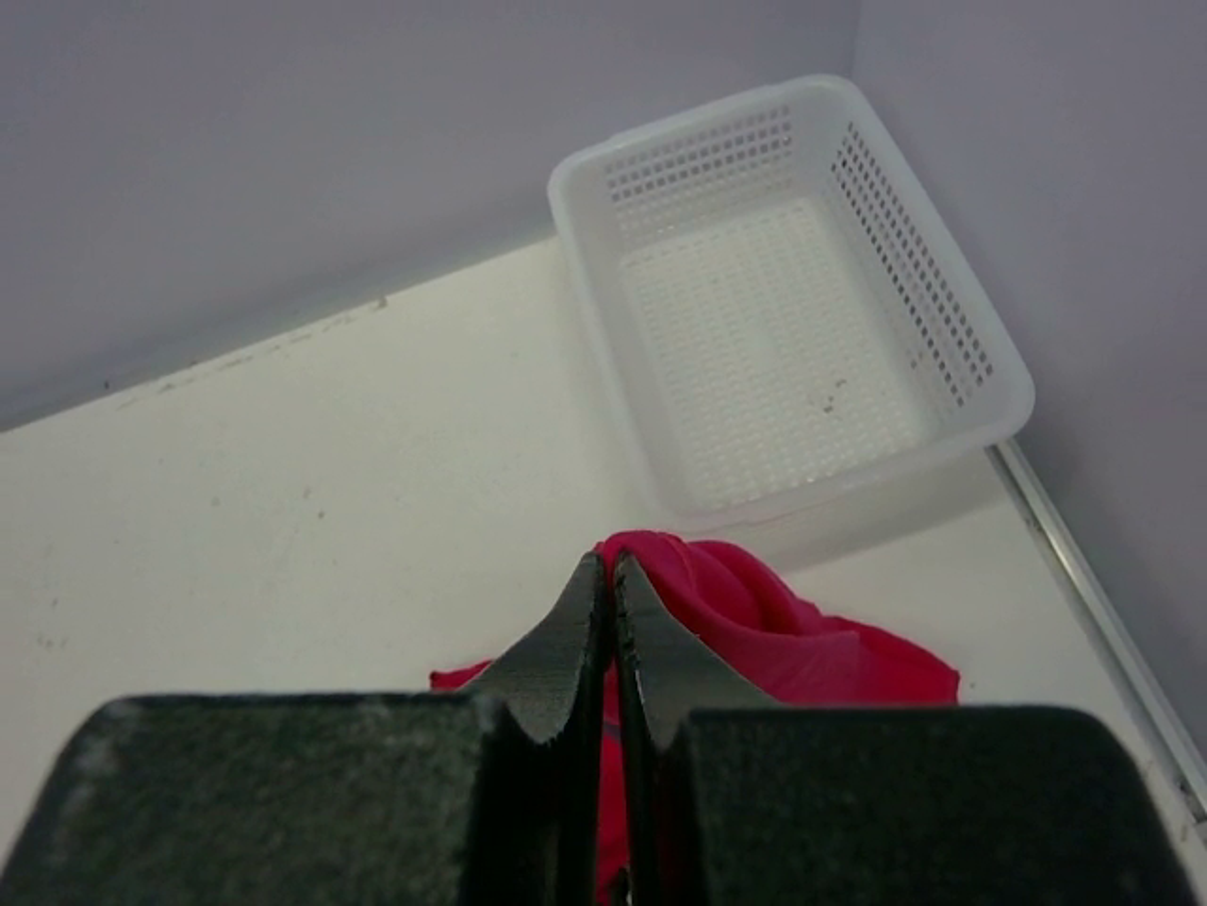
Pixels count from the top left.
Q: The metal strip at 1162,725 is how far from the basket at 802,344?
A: My estimate is 368mm.
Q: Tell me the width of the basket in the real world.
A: Roughly 265mm.
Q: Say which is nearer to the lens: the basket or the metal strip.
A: It's the metal strip.
